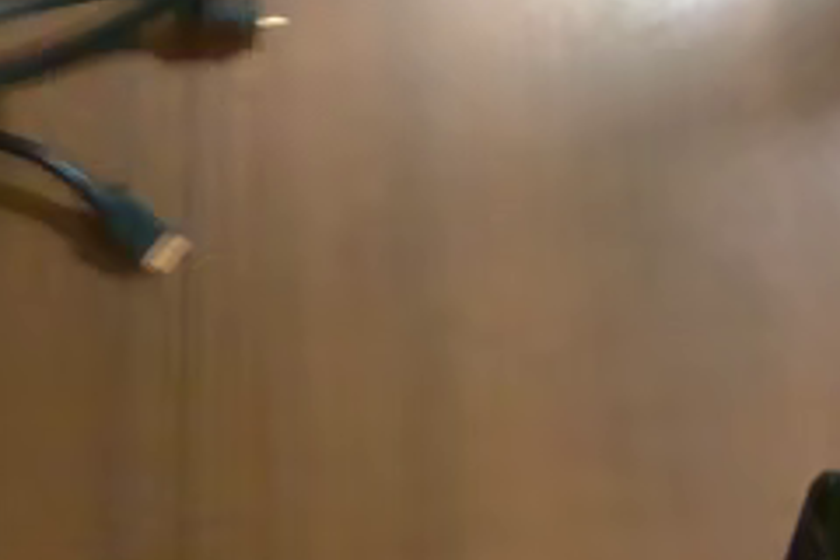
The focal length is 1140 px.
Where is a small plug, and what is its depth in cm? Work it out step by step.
Position in the image: (145, 239)
Opposite edges: (106, 207), (177, 265)
Size in the image = √((177 - 106)² + (265 - 207)²) = 92 px
Actual size ≈ 2.7 cm
Distance = focal length · actual size / size in the image = 1140 · 2.7 / 92 = 33.5 cm
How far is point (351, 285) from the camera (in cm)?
34.5
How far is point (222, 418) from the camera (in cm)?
33.1
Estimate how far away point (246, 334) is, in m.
0.34
